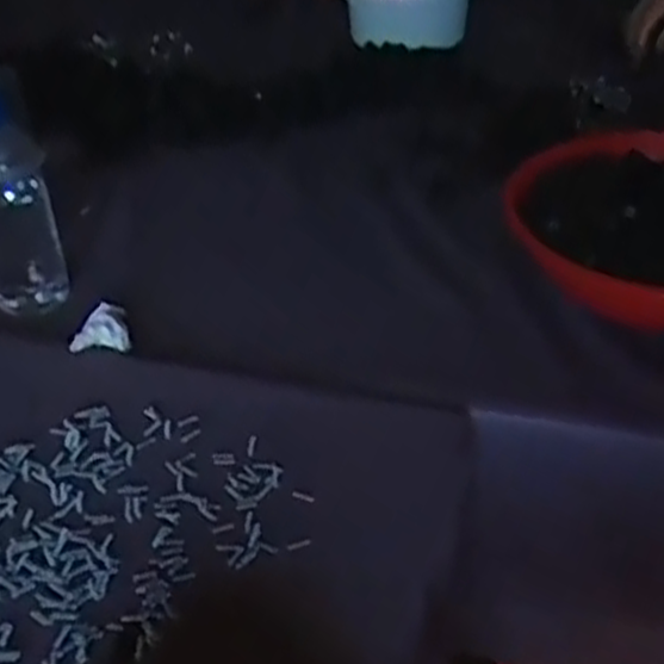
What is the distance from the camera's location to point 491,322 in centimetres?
75.3

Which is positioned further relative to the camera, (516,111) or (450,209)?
(516,111)

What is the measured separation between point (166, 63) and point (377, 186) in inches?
17.45

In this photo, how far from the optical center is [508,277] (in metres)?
0.777

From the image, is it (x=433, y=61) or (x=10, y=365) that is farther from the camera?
(x=433, y=61)

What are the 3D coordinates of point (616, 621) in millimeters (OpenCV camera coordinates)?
(215, 218, 699)

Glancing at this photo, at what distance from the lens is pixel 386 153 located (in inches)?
39.61

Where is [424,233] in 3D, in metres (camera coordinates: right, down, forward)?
(0.081, -0.086, 0.824)

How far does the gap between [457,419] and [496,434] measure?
29 millimetres

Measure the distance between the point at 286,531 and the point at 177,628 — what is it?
8.3cm

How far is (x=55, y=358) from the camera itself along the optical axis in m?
0.677

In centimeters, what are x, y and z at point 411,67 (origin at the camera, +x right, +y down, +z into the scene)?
(9.6, -31.8, 114.6)

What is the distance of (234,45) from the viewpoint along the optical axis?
48.29 inches

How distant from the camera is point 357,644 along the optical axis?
500 mm

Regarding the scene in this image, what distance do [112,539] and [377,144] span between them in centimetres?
60.1

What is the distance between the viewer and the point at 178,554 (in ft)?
1.729

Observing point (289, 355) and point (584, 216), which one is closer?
point (584, 216)

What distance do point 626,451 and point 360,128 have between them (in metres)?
0.536

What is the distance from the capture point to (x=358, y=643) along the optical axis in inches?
19.69

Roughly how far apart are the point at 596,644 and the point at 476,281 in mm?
303

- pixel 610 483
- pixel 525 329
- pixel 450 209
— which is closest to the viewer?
pixel 610 483

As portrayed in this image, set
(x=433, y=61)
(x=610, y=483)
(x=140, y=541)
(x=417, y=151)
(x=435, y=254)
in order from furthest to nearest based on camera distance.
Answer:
(x=433, y=61), (x=417, y=151), (x=435, y=254), (x=610, y=483), (x=140, y=541)

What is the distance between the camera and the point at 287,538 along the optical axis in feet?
1.748
